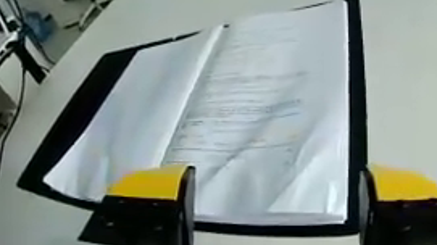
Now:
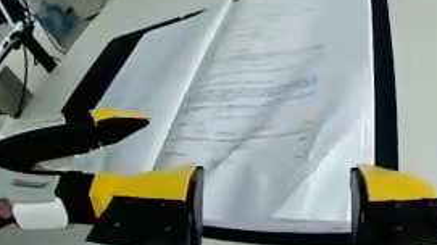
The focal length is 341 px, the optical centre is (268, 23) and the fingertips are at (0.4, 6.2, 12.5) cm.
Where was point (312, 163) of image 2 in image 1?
[298, 169]
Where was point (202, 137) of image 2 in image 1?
[201, 148]
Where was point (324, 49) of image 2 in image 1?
[307, 75]
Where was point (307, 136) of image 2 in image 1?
[293, 147]
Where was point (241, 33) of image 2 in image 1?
[232, 57]
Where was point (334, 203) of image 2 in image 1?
[319, 199]
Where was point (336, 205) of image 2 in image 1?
[321, 201]
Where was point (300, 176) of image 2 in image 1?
[289, 179]
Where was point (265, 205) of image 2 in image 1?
[261, 202]
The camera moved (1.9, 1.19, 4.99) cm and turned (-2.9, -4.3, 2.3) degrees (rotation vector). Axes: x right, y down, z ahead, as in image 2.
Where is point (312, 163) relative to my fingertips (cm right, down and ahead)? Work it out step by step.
Match in image 1: (298, 169)
Lens distortion: significant, but it mostly cancels in the depth
With the camera's turn undone = (298, 169) rotated by (2.9, 4.3, -2.3) degrees = (329, 149)
Parallax in x = 329 - 312 = 17 px
Pixels from centre = 329 - 268 = 61 px
Depth = (focal length × move right - pixels from centre × move ahead) / parallax = (341 × 1.9 - 61 × 4.99) / 17 = (647.9 - 304.39) / 17 = 343.51 / 17 = 20.2 cm
Right of the camera ≈ 2.8 cm
Down from the camera ≈ 8.9 cm
Offset = (right, down, depth) - fingertips = (2.8, 8.9, 20.2) - (0.4, 6.2, 12.5) = (2.4, 2.7, 7.7) cm
If I closed now, would that point be between the fingertips? no
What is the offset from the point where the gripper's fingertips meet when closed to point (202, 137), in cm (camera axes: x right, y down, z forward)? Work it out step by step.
Match in image 1: (201, 148)
Lens distortion: significant, but it mostly cancels in the depth
With the camera's turn undone = (201, 148) rotated by (2.9, 4.3, -2.3) degrees = (233, 129)
Parallax in x = 233 - 202 = 31 px
Pixels from centre = 233 - 268 = -35 px
Depth = (focal length × move right - pixels from centre × move ahead) / parallax = (341 × 1.9 - (-35) × 4.99) / 31 = (647.9 - (-174.65)) / 31 = 822.55 / 31 = 26.5 cm
Right of the camera ≈ -5.4 cm
Down from the camera ≈ 9.4 cm
Offset = (right, down, depth) - fingertips = (-5.4, 9.4, 26.5) - (0.4, 6.2, 12.5) = (-5.8, 3.2, 14.0) cm
If I closed now, would that point be between the fingertips? no
